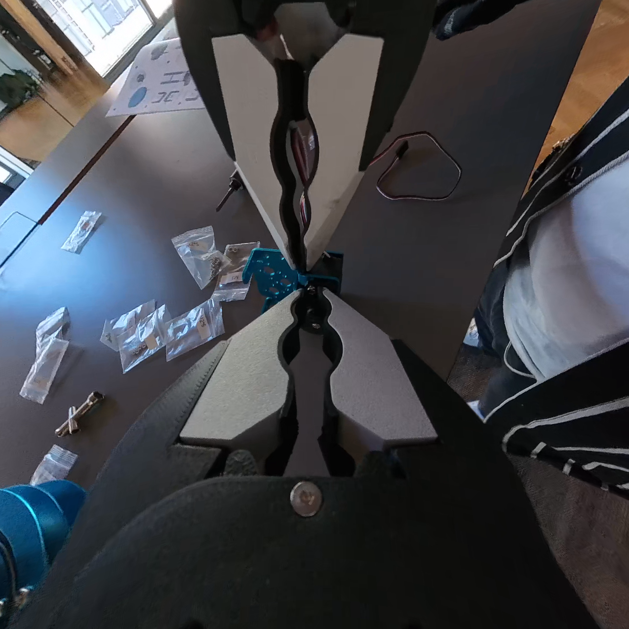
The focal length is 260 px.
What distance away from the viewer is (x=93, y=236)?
1.142 feet

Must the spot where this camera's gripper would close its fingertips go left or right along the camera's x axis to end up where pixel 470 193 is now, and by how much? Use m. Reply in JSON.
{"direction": "right", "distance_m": 0.123}

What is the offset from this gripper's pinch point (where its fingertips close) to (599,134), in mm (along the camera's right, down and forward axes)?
(194, -108, 26)

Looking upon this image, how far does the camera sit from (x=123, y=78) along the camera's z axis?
1.732 ft

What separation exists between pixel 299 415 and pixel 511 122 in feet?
0.958

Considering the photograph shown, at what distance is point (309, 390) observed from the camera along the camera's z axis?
0.613ft

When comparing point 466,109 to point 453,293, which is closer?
point 453,293

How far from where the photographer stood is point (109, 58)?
9.135 ft

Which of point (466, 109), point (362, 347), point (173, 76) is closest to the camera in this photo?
point (362, 347)

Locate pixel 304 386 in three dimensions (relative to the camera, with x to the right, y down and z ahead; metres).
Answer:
(-0.007, 0.051, 0.189)

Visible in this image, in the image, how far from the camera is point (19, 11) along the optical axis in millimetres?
3415

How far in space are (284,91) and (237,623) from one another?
0.484ft

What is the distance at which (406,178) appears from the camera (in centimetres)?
23.1

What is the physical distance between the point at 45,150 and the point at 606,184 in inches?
201.66

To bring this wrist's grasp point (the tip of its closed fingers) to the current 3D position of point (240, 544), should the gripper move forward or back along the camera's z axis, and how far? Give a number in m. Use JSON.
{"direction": "back", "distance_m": 0.108}

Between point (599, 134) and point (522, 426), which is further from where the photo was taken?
point (522, 426)

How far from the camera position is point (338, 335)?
9.8 centimetres

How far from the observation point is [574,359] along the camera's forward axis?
20.4 cm

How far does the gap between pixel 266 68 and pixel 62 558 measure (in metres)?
0.147

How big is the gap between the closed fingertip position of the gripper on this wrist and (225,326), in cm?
11.1

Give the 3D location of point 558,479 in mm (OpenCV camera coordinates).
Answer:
(822, 556, 890)

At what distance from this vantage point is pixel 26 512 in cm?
13.0

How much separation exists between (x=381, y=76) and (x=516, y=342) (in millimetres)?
340

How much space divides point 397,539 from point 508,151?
0.276 m

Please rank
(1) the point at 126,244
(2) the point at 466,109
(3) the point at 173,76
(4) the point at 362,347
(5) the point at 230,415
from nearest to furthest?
(5) the point at 230,415 → (4) the point at 362,347 → (2) the point at 466,109 → (1) the point at 126,244 → (3) the point at 173,76

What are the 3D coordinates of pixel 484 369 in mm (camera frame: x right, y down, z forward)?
(680, 222, 1059)
